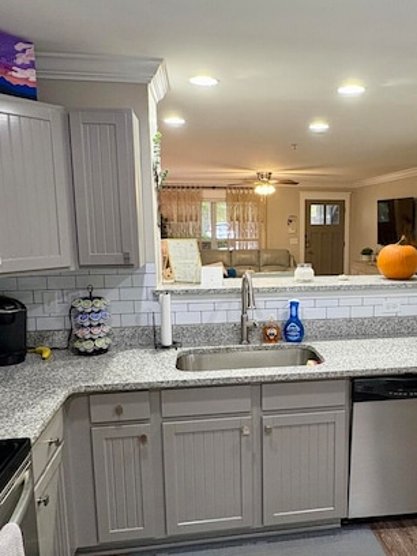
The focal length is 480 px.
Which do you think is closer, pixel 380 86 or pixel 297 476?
pixel 297 476

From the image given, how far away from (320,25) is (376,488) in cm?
223

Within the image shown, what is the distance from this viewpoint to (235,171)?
7.67 metres

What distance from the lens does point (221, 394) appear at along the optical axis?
7.40ft

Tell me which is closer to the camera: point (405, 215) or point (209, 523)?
point (209, 523)

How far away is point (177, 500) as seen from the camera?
2.31m

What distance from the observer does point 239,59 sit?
2.50 m

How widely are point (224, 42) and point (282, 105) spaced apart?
1.26 meters

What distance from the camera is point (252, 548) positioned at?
2.35 m

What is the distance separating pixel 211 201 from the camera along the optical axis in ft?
29.2

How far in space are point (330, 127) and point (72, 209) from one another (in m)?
2.55

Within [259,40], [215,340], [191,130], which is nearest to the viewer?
[259,40]

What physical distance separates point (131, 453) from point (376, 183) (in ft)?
22.7

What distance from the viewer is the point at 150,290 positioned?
2841mm

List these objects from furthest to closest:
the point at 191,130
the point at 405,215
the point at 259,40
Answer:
1. the point at 405,215
2. the point at 191,130
3. the point at 259,40

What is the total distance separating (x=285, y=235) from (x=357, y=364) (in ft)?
22.8

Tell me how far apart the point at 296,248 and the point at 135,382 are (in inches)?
288

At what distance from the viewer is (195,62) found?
2578mm

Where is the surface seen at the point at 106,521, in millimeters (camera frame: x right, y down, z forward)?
(-452, 1136, 2308)

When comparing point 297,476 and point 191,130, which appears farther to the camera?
point 191,130

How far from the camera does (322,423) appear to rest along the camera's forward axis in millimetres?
2303

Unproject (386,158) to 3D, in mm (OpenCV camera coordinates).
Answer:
(2241, -1481, 5767)

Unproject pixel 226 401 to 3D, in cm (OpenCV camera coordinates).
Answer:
(10, 58, 226)
